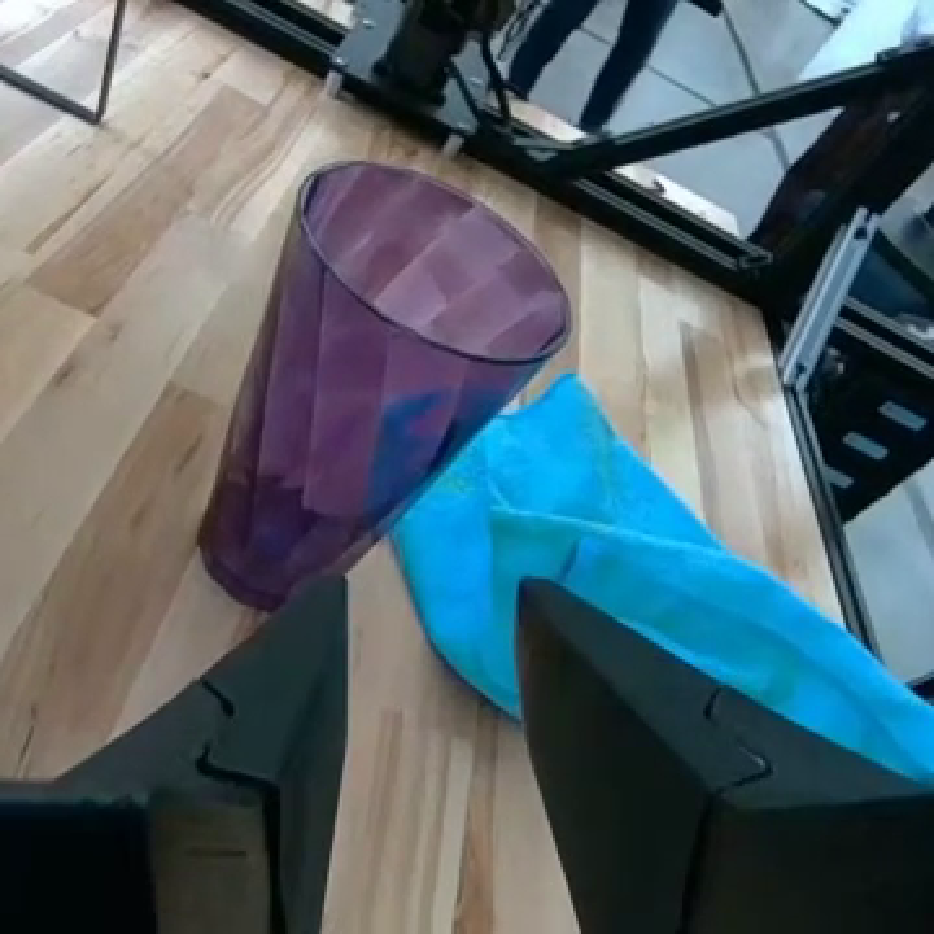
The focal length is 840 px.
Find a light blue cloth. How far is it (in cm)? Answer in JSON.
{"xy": [551, 507], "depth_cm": 43.3}
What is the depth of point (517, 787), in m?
0.332
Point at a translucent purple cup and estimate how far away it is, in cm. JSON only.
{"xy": [343, 416], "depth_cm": 25.1}
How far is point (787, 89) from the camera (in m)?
0.632
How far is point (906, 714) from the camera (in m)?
0.390
